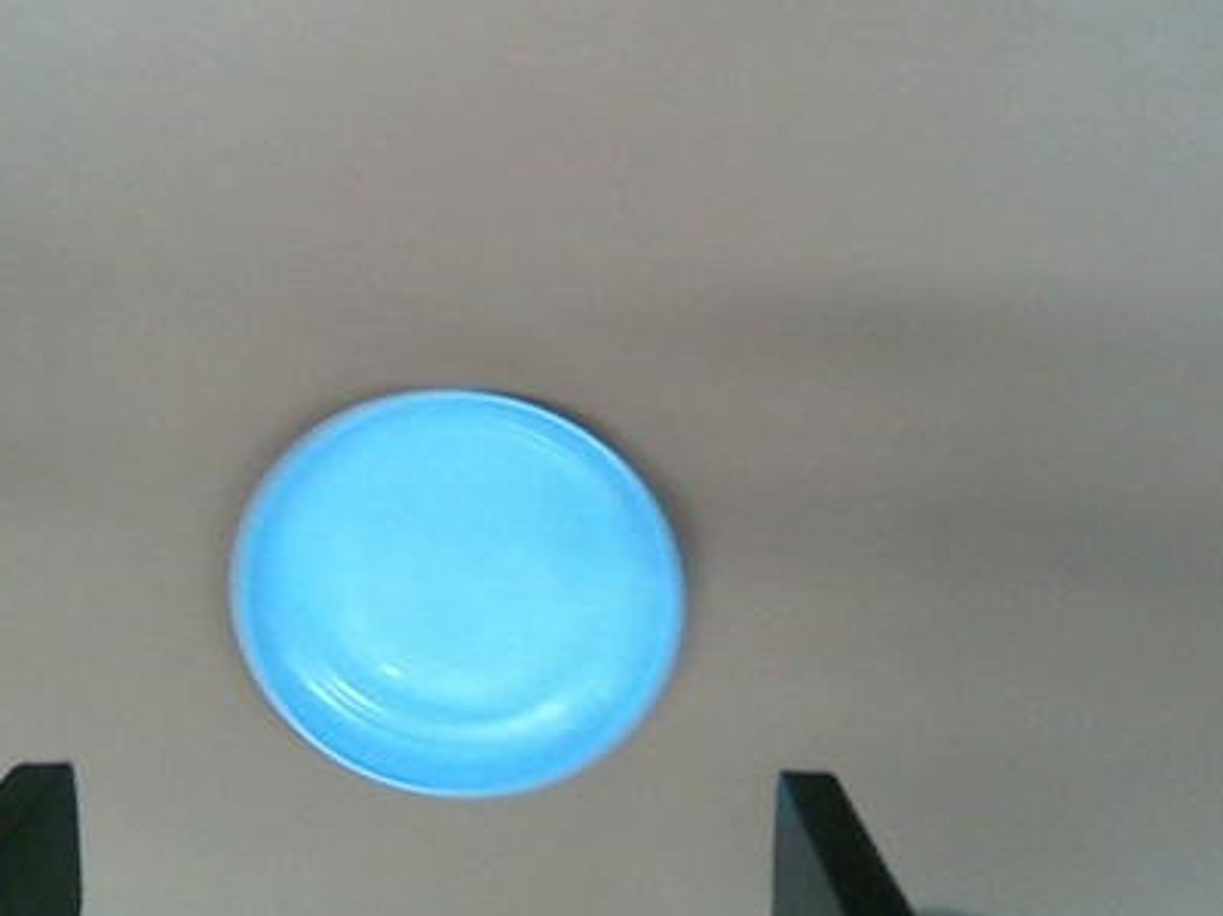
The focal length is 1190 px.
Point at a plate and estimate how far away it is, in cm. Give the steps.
Position in the image: (458, 589)
Edges: (234, 592), (681, 592)
Size in the image = 681 - 234 = 447 px
Physical size ≈ 20.1 cm
Depth = focal length * physical size / size in the image = 1190 * 20.1 / 447 = 53.5 cm
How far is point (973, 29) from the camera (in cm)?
48.6
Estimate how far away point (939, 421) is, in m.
0.53
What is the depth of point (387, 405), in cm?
51.2
